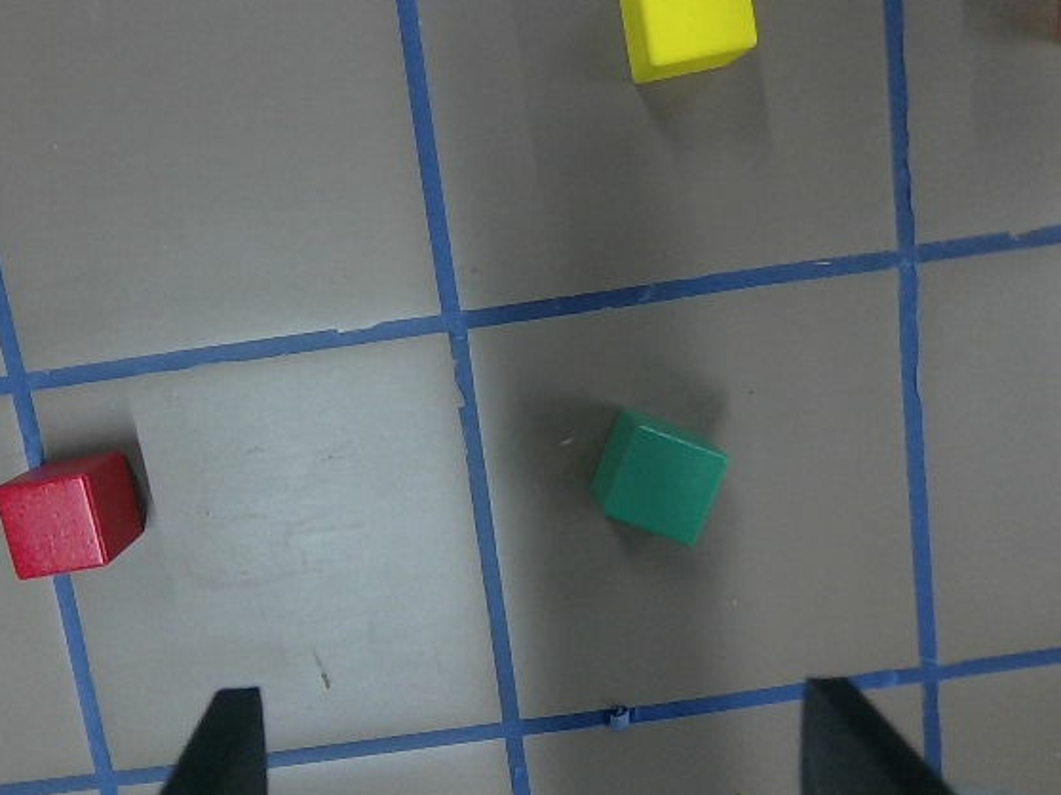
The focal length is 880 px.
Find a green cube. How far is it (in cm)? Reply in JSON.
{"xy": [656, 482], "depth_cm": 43.0}
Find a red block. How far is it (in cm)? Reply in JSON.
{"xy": [69, 514], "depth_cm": 44.0}
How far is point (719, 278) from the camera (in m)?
0.47
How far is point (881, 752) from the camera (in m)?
0.12
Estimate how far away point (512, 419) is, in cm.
48.0
